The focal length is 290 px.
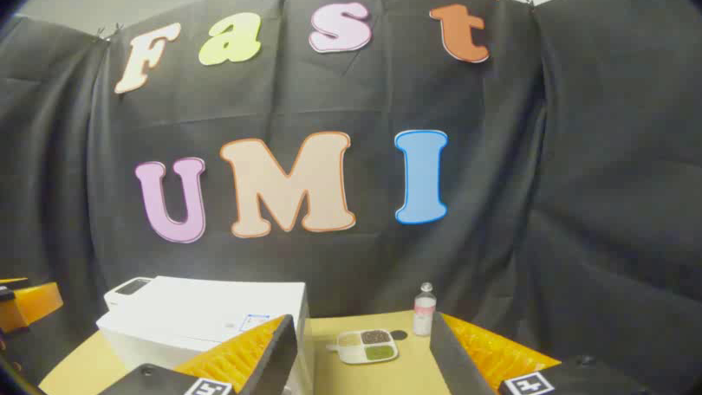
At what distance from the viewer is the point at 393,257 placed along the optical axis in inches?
31.47

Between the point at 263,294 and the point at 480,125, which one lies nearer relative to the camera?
the point at 263,294

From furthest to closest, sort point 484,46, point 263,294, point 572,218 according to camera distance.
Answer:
1. point 484,46
2. point 572,218
3. point 263,294

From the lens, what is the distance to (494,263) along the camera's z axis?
822 mm

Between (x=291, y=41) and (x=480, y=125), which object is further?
(x=480, y=125)

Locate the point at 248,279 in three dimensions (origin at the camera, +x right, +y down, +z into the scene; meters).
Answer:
(-0.316, 0.282, 0.774)

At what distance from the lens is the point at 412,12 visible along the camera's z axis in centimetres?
67.7

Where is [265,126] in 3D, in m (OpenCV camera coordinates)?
(-0.231, -0.216, 0.700)

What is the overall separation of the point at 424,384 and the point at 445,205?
0.558 meters

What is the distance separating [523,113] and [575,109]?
18.0 centimetres

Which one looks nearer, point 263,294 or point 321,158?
point 263,294

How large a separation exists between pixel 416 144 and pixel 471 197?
0.807 feet

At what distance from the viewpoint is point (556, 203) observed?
66.4 cm

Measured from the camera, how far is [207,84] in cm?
67.0

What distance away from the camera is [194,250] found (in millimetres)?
744

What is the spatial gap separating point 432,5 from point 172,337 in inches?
47.24

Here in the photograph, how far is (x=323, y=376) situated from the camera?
542 millimetres

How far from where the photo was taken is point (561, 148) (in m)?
0.647

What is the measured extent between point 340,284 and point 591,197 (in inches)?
30.95

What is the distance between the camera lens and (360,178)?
2.438 feet

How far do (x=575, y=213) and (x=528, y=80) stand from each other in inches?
19.75

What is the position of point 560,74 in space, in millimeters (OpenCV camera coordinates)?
(671, -459, 617)

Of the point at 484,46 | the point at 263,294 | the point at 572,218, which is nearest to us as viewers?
the point at 263,294
